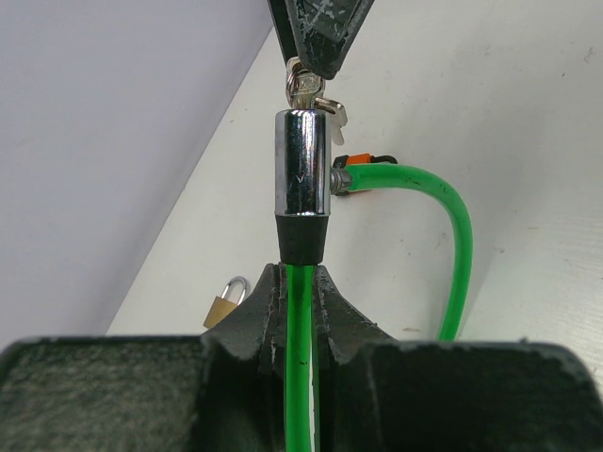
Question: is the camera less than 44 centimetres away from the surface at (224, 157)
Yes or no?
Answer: No.

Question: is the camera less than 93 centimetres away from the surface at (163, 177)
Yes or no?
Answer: Yes.

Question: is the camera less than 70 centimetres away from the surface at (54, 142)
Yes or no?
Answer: Yes.

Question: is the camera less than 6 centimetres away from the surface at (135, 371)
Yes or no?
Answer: Yes.

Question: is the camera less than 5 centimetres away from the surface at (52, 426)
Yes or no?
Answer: Yes.

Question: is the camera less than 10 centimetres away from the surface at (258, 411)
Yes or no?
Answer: Yes.

